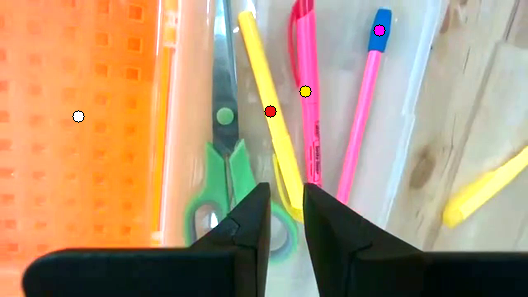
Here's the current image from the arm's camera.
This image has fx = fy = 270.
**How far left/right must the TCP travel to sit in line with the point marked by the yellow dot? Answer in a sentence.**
It's 1.4 cm right.

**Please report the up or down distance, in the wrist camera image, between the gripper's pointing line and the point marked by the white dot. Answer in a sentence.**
Go 2.1 cm up.

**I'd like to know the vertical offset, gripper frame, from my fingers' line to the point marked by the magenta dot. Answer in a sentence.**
Offset is 6.9 cm up.

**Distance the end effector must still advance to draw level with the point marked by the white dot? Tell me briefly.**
5.8 cm or so.

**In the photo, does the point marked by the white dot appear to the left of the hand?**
Yes

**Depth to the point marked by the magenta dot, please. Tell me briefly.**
16.2 cm, roughly.

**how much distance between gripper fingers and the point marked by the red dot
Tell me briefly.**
6.8 cm, roughly.

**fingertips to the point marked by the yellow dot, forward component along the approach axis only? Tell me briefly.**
6.9 cm from the fingertips.

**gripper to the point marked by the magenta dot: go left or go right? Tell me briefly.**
Right, I think.

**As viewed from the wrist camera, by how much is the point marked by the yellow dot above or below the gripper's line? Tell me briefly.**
3.3 cm up.

